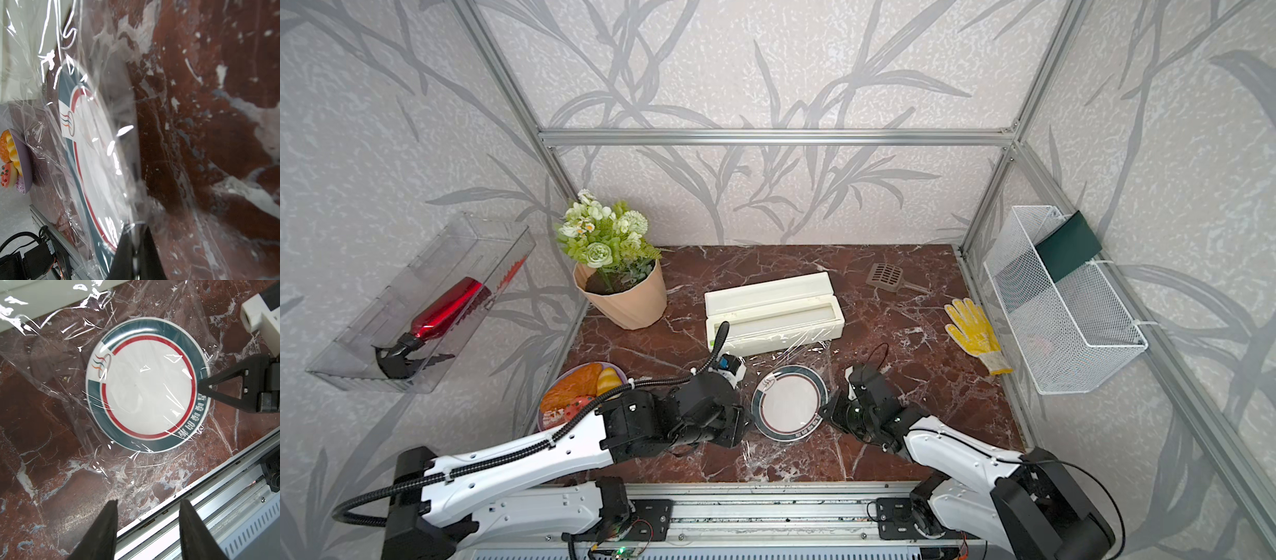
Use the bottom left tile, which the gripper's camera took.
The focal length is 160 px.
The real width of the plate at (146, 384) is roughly 16cm.
